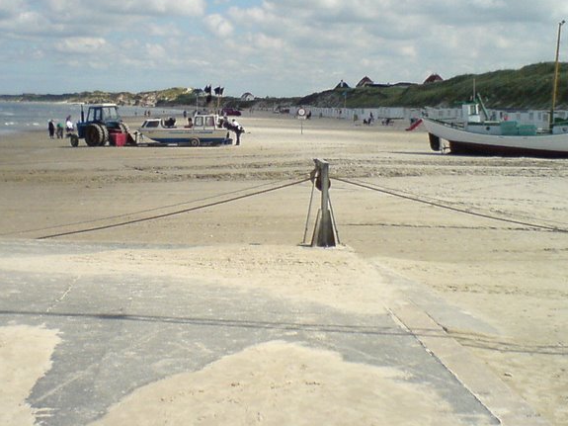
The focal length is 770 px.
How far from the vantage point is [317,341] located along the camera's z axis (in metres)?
6.21

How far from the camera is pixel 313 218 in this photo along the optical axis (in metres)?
15.8

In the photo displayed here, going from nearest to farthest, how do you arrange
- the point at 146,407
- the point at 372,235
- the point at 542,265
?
the point at 146,407, the point at 542,265, the point at 372,235

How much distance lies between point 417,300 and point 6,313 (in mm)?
4060

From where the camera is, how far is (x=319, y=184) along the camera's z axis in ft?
38.9

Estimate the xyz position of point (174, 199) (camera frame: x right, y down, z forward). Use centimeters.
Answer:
(-278, -35, 1939)

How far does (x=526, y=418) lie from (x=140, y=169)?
23.3m

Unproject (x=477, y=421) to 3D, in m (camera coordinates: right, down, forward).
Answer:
(1.16, 1.25, 4.78)

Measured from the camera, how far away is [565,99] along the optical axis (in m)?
81.6

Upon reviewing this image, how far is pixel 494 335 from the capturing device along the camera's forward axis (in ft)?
24.4

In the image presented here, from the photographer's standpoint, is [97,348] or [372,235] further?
[372,235]

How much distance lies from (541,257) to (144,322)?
7779mm

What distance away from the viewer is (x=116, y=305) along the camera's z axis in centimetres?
691

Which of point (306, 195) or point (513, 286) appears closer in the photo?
point (513, 286)

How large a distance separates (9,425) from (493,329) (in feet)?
16.0

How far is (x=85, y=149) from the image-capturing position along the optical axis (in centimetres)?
3794

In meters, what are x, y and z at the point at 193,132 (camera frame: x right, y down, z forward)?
(-4.62, -4.06, 38.87)

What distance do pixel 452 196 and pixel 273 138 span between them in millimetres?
30449

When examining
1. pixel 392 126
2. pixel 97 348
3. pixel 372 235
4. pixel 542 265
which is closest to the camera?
pixel 97 348

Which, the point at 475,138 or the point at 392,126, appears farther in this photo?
the point at 392,126

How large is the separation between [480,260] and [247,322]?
639 centimetres

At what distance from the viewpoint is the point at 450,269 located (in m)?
11.2

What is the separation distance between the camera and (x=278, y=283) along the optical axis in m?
8.35
